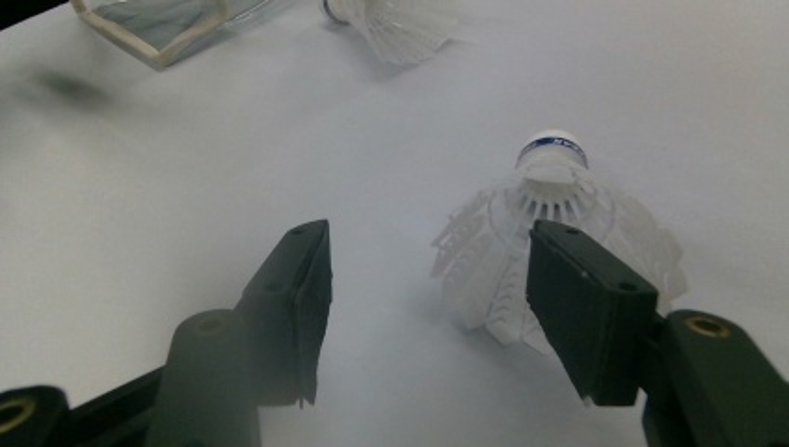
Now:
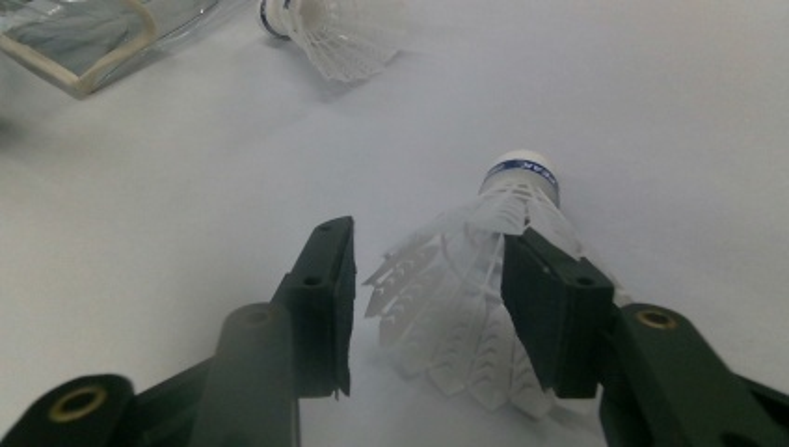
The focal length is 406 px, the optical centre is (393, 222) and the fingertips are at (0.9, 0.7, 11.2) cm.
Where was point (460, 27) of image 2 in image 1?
[506, 19]
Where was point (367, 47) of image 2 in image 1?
[419, 34]
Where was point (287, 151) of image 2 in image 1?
[342, 124]
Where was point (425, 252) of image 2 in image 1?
[475, 220]
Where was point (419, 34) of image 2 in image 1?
[467, 25]
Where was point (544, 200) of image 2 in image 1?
[572, 171]
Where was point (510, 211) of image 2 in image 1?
[544, 183]
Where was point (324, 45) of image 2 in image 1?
[380, 31]
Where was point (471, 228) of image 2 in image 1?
[511, 200]
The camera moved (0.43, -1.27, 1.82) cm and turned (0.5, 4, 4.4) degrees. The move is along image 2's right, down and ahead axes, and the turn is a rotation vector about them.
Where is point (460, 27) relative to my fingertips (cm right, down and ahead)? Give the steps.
Same point in image 1: (506, 19)
Lens distortion: small
Without the rotation = (506, 19) rotated by (-0.5, -4, -4.4) degrees = (460, 20)
Parallax in y = 20 − 27 = -7 px, too small to triangulate
Depth ≈ 24.0 cm
Right of the camera ≈ 4.0 cm
Down from the camera ≈ -11.7 cm
From the fingertips = (right, down, depth) − fingertips = (4.0, -11.7, 24.0) − (0.9, 0.7, 11.2) = (3.1, -12.4, 12.8) cm
Between the fingers? no
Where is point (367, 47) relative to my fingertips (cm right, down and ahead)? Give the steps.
Same point in image 1: (419, 34)
Lens distortion: small
Without the rotation = (419, 34) rotated by (-0.5, -4, -4.4) degrees = (376, 38)
Parallax in x = 376 − 367 = 9 px, too small to triangulate
Depth ≈ 24.3 cm
Right of the camera = (x − centre x) × depth / focal length = (367 − 393) × 24.3 / 406 = -1.6 cm
Down from the camera = (y − centre y) × depth / focal length = (47 − 222) × 24.3 / 406 = -10.5 cm
From the fingertips = (right, down, depth) − fingertips = (-1.6, -10.5, 24.3) − (0.9, 0.7, 11.2) = (-2.5, -11.2, 13.1) cm
Between the fingers? no
